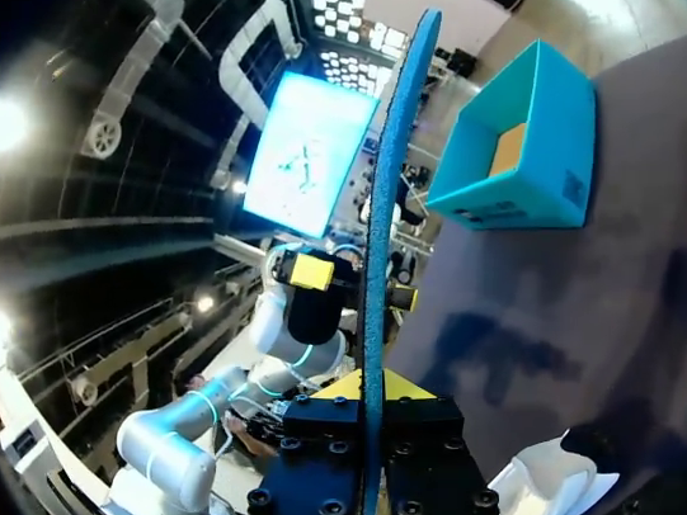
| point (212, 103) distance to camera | 436.5 centimeters |
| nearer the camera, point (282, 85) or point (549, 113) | point (549, 113) |
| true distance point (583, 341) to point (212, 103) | 610.2 centimeters |
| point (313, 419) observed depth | 6.9 centimeters |
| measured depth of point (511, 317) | 35.6 centimeters |
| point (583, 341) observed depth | 20.1 centimeters |
